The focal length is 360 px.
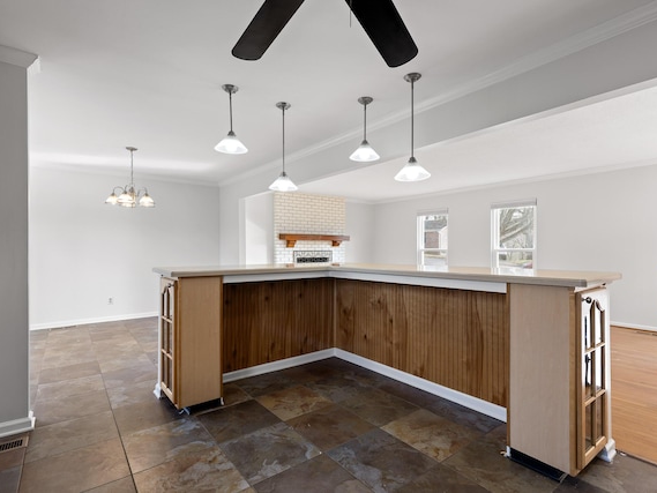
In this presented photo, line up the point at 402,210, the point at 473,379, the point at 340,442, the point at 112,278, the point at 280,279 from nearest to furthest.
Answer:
1. the point at 340,442
2. the point at 473,379
3. the point at 280,279
4. the point at 112,278
5. the point at 402,210

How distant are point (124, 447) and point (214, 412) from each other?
0.60 metres

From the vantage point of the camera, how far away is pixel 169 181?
6436 millimetres

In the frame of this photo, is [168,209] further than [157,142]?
Yes

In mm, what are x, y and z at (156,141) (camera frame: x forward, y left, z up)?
(4314, 2063, 1258)

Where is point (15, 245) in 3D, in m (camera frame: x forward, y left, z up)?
(2.31, 2.03, 0.01)

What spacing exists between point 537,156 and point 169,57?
445 centimetres

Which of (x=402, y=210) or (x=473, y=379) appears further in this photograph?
(x=402, y=210)

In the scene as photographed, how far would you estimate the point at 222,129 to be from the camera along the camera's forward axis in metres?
3.98

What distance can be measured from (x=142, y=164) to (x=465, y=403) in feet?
17.1

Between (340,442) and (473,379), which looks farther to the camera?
(473,379)

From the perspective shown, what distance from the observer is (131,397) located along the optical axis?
2.84 metres

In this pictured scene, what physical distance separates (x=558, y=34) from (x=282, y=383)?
126 inches

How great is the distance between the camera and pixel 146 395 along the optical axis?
2.88m

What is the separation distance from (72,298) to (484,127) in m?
6.05

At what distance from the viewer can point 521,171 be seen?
5.70 metres

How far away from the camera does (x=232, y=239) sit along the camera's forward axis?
6.75 meters

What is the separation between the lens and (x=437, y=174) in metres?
5.92

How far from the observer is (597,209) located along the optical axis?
5.69 meters

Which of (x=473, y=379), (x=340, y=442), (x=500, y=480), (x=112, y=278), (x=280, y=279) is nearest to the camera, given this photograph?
(x=500, y=480)

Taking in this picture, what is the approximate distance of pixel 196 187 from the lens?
678 centimetres

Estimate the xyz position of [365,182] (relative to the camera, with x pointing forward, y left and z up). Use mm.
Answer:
(6440, -645, 1119)

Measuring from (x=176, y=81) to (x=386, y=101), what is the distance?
69.1 inches
